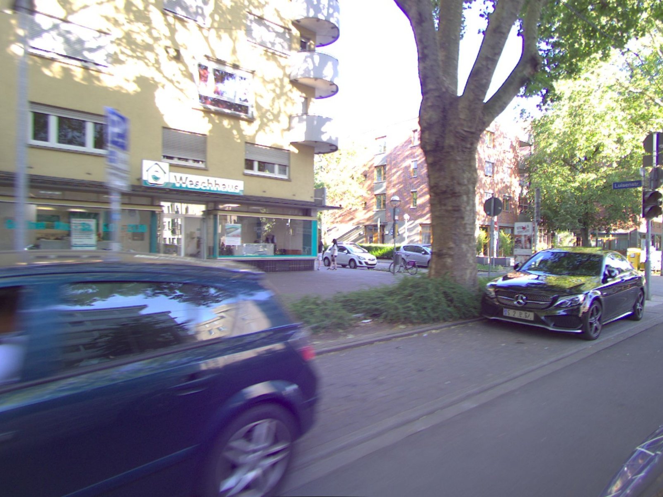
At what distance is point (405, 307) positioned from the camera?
7.52 m

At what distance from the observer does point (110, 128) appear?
455 cm

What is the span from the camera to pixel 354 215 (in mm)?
47718

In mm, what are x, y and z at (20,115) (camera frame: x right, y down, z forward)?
(-4127, -1698, 5313)

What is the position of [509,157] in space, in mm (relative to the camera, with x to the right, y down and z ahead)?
(18628, -9241, 43751)

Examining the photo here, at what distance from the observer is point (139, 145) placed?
1459cm

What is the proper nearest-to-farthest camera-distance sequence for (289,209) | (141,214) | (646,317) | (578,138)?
1. (646,317)
2. (141,214)
3. (289,209)
4. (578,138)

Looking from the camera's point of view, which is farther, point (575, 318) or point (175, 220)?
point (175, 220)

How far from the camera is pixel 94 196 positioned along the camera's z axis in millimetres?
16236

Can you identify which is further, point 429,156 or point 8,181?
point 8,181

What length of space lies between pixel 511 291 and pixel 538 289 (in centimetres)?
52

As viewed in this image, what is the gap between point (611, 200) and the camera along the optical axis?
36.6 meters

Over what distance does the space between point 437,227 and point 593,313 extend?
305 cm

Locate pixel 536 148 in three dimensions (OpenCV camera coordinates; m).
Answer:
(22.00, -10.33, 44.77)

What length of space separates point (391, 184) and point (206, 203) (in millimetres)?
27513

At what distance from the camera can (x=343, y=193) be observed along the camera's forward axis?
42.7 metres

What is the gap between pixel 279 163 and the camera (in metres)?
19.0

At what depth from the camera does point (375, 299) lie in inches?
312

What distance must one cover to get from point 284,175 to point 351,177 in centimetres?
2317

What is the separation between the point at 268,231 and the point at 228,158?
6255 millimetres

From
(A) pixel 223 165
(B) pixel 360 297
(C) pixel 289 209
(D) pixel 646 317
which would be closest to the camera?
(B) pixel 360 297

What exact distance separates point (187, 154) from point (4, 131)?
566 cm

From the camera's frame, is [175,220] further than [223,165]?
Yes
